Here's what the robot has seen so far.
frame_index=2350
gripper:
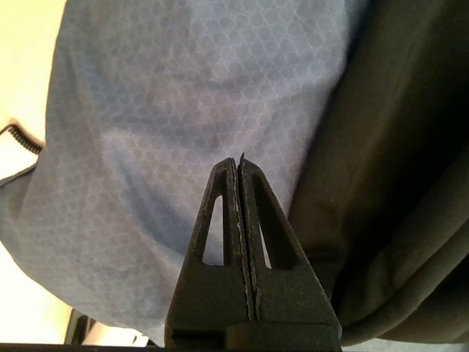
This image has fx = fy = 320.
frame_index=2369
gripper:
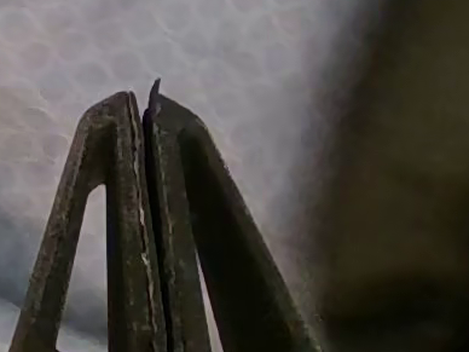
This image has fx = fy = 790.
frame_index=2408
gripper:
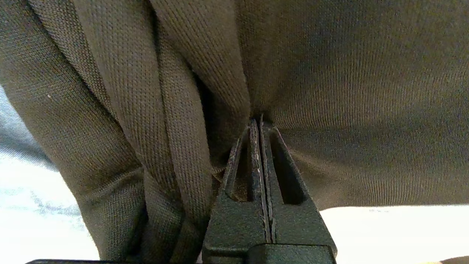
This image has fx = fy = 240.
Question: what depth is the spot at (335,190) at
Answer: Approx. 160 mm

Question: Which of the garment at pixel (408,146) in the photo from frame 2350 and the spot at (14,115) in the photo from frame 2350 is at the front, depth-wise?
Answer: The garment at pixel (408,146) in the photo from frame 2350

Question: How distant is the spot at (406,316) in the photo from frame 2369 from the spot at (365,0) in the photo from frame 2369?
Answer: Approx. 71 mm

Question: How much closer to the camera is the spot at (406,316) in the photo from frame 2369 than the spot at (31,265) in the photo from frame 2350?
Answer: 50 mm

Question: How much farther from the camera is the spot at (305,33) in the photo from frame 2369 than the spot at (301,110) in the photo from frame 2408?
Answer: 44 mm

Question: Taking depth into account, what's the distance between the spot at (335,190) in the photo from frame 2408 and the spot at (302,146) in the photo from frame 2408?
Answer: Approx. 46 mm

